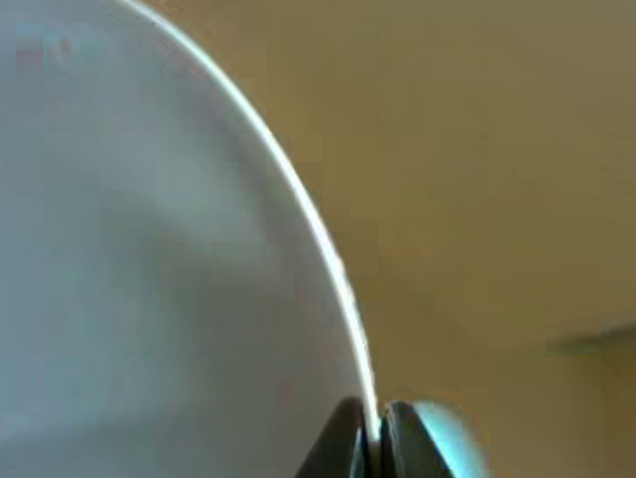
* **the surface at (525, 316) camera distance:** 64.1 cm
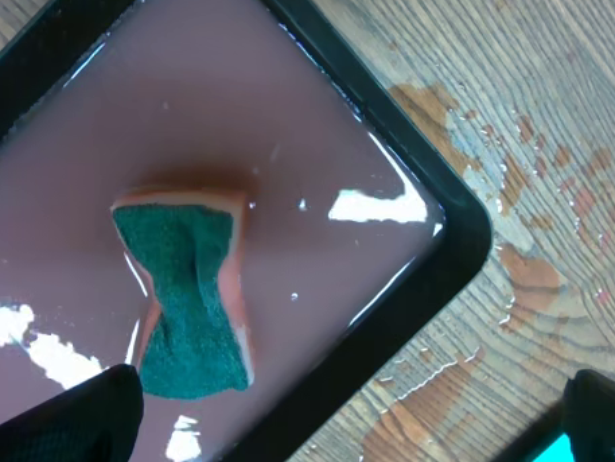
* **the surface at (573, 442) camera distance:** 8.7 cm
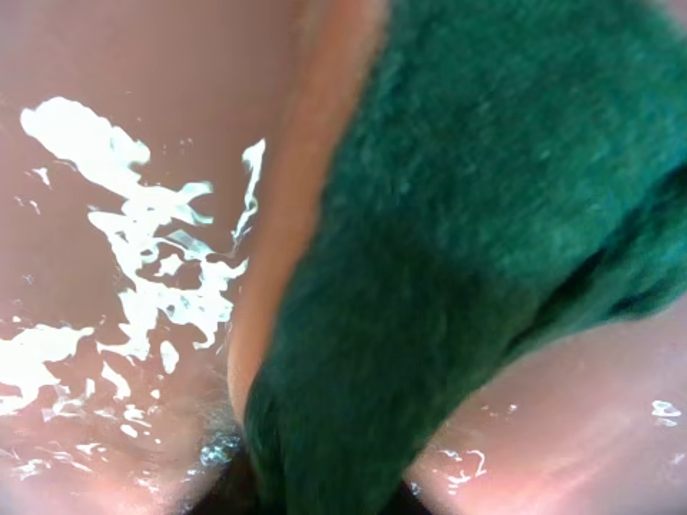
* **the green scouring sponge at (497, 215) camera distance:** 7.8 cm
